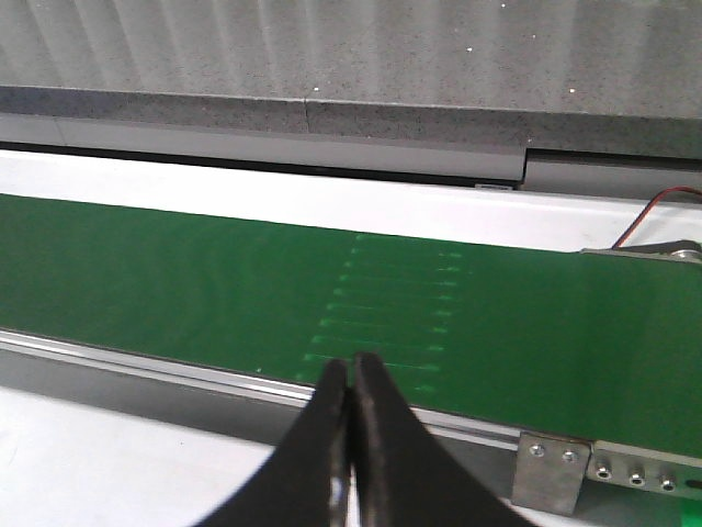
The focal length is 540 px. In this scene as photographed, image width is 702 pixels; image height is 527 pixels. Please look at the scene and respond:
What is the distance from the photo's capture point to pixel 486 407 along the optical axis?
28.9 centimetres

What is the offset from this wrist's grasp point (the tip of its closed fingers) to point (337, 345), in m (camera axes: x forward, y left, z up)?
(0.216, 0.009, -0.026)

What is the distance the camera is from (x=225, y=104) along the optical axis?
59.4 cm

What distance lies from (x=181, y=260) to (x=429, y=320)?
195 mm

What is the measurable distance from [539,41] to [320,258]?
43.1 cm

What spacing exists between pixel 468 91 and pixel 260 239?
0.895 feet

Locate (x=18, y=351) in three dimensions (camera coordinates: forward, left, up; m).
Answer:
(0.372, 0.225, -0.069)

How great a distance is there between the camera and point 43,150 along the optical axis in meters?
0.742

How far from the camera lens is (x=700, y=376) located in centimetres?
29.2

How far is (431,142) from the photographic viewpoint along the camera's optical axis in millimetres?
551

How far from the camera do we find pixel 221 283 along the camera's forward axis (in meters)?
0.387

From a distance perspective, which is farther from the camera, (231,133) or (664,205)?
(231,133)

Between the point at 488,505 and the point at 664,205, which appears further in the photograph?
the point at 664,205

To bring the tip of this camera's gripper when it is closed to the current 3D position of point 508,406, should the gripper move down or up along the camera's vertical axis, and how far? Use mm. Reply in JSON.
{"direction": "down", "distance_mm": 51}

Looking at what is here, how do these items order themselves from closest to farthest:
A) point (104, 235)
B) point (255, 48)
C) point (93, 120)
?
1. point (104, 235)
2. point (93, 120)
3. point (255, 48)

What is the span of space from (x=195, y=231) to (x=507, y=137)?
0.303 m

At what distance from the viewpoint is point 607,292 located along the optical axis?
346 millimetres

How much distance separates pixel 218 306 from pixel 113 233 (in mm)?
144

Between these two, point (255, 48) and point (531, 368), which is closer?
point (531, 368)

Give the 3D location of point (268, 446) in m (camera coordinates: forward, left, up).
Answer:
(0.360, 0.053, -0.130)

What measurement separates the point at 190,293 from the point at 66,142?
460 millimetres

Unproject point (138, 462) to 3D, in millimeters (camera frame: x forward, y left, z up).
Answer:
(357, 137, -139)

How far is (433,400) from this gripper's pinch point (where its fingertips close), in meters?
0.191

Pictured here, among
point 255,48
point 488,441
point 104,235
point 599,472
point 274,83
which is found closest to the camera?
point 599,472

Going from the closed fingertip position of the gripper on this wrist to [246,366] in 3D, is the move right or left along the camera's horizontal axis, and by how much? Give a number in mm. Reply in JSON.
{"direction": "left", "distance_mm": 64}

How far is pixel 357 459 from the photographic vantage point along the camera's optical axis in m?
0.094

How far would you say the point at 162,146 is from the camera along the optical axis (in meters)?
0.674
